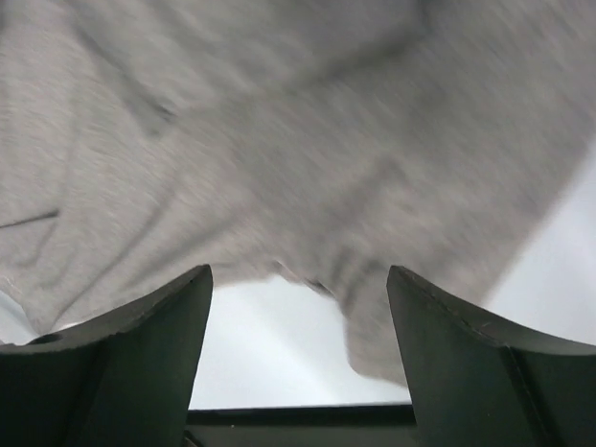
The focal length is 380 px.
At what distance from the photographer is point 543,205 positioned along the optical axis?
0.670 feet

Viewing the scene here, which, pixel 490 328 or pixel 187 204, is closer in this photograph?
pixel 490 328

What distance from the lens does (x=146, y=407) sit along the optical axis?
0.087 meters

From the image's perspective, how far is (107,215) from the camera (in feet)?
1.201

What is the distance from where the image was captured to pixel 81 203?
372 mm

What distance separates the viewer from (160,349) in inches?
3.70

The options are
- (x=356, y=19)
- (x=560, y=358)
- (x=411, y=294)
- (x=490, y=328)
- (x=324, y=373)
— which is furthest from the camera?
(x=324, y=373)

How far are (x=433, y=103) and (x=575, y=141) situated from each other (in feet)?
0.237

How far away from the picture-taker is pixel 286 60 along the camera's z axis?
0.209 m

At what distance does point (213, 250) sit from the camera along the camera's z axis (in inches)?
13.33

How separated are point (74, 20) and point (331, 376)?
37.6 centimetres

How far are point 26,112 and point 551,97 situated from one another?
39.5cm

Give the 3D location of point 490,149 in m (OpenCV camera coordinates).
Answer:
(0.106, -0.041, 0.199)

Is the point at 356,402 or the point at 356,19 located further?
the point at 356,402

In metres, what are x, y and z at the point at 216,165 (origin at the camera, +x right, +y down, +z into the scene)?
(-0.061, -0.045, 0.281)

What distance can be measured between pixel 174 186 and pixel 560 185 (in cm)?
26.9

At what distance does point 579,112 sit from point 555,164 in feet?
0.092

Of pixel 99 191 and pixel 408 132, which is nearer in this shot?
pixel 408 132

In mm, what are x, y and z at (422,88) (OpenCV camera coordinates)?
(67, -72, 195)

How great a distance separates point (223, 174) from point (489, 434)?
0.244m

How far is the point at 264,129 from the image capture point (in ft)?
0.807

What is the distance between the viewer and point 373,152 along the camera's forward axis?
22.6 centimetres

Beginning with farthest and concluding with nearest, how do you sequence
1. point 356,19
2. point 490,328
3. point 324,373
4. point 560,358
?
point 324,373
point 356,19
point 490,328
point 560,358
